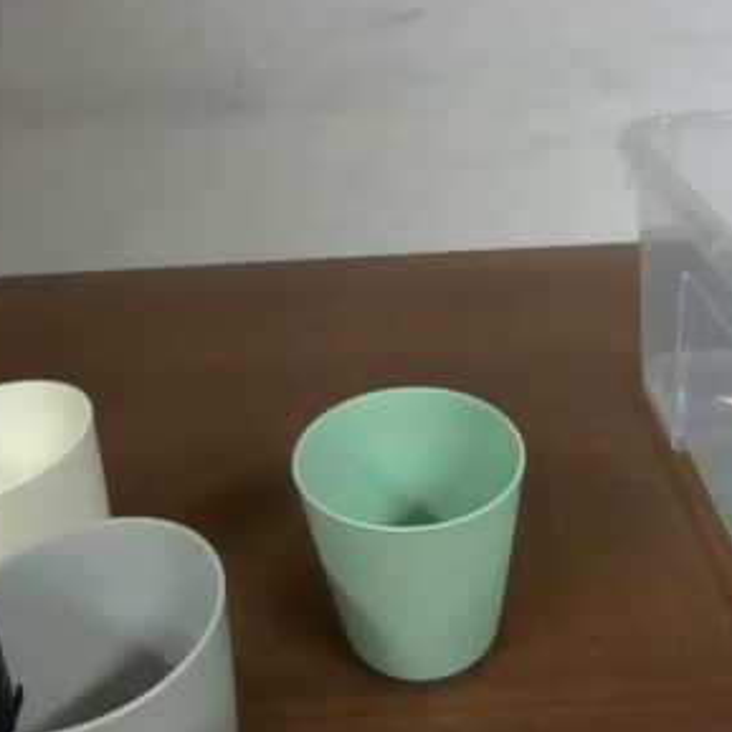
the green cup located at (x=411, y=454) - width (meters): 0.062
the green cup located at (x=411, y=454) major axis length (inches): 4.0
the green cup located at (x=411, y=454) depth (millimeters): 314
